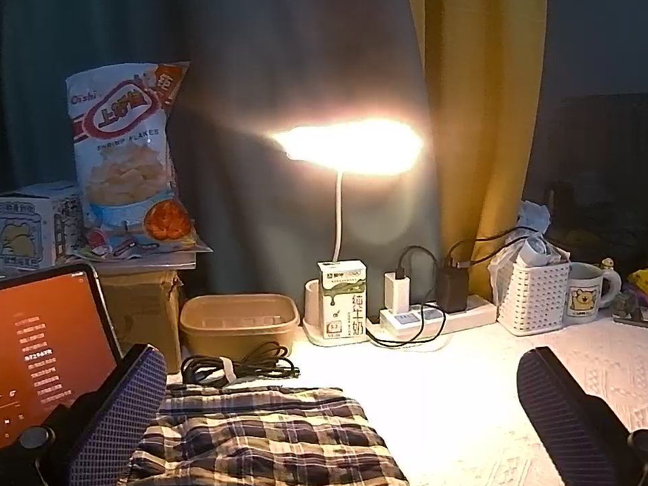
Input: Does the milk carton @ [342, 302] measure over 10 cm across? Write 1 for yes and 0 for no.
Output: 0
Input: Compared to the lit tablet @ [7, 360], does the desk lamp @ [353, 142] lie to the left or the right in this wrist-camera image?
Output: right
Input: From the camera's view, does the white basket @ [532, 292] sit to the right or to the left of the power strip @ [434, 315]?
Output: right
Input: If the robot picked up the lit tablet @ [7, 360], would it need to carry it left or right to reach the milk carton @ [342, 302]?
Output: right
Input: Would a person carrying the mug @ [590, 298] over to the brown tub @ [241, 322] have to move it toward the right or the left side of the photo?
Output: left
